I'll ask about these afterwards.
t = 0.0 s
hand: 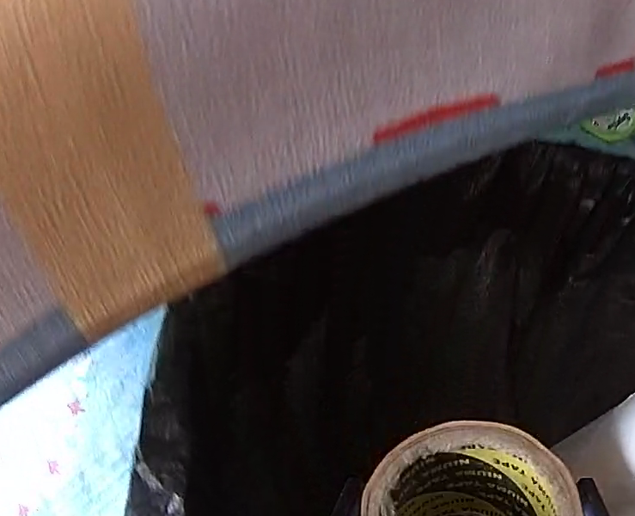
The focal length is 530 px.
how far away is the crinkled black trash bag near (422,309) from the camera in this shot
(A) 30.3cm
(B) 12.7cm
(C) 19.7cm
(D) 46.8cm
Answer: C
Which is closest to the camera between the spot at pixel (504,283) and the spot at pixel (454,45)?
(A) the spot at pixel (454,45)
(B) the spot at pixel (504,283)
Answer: A
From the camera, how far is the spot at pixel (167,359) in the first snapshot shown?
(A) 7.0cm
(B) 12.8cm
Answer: B
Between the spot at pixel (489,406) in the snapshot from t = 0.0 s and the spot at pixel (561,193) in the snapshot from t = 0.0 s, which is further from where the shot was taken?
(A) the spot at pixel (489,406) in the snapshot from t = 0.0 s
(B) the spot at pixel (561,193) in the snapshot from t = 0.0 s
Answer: A
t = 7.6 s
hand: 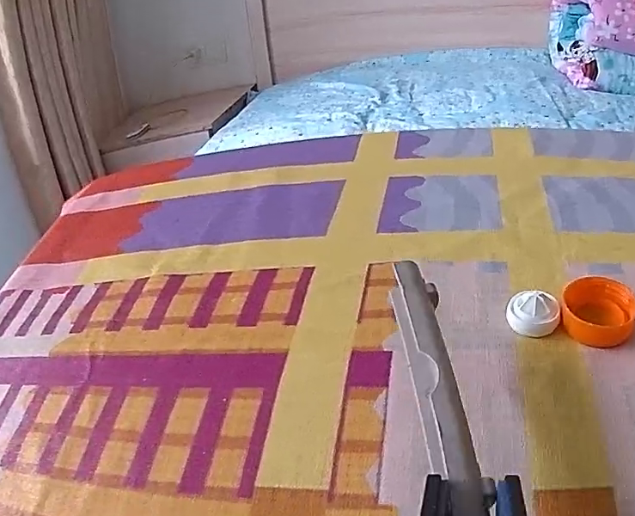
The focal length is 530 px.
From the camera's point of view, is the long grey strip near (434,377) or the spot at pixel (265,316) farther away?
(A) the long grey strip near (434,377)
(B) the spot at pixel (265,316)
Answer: B
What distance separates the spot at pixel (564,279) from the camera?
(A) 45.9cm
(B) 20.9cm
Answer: B
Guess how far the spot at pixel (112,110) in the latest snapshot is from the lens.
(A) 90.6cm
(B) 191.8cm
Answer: B
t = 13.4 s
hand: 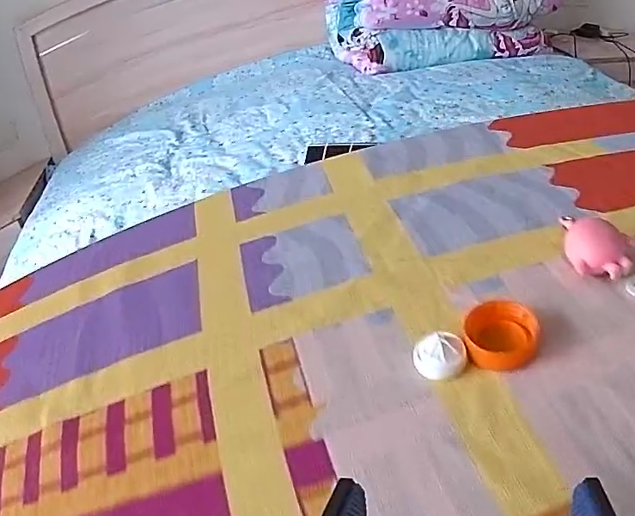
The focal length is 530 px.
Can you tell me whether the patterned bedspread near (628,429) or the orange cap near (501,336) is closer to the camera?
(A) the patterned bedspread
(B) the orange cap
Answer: A
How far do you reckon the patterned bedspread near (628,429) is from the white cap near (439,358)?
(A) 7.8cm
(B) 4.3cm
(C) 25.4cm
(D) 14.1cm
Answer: A
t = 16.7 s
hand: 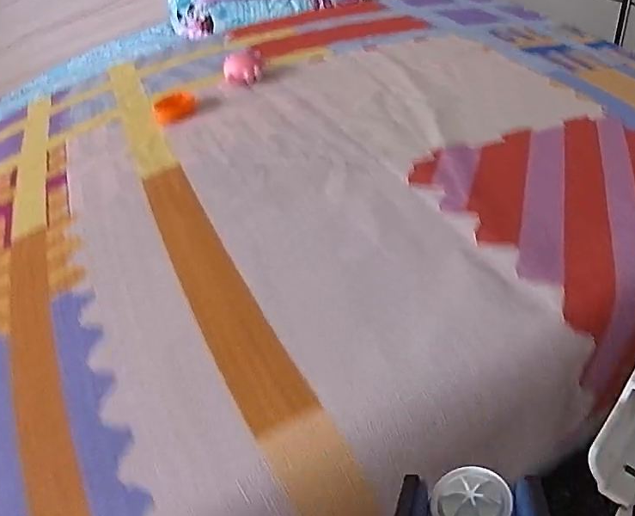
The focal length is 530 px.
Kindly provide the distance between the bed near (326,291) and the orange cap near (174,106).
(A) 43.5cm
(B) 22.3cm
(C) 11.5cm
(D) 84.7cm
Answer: B
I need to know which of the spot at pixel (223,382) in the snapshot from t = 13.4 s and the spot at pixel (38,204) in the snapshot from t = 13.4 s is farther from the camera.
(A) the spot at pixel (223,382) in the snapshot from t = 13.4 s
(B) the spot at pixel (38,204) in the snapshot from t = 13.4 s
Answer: B
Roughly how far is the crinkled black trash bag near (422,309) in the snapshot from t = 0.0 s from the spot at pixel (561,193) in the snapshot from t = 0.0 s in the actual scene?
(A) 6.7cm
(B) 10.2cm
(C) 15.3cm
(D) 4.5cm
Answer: A
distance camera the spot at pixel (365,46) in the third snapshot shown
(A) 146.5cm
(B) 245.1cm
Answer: A
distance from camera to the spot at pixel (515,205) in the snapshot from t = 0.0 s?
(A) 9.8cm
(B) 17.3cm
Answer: B
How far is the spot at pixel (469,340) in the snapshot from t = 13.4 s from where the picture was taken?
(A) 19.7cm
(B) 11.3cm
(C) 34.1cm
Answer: A
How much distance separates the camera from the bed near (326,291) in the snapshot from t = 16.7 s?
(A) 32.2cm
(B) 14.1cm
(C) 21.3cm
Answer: C
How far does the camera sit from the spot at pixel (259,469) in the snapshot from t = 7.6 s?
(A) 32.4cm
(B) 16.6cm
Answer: B
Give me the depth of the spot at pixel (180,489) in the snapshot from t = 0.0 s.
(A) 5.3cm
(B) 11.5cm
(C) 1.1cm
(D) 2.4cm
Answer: B
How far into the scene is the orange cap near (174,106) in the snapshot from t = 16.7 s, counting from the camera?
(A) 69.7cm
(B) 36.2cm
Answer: B
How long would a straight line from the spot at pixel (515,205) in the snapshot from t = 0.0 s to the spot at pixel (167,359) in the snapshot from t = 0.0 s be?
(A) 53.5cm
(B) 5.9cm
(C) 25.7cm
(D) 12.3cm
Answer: D
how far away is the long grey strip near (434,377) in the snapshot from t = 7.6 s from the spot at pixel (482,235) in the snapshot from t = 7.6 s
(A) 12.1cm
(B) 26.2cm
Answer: A
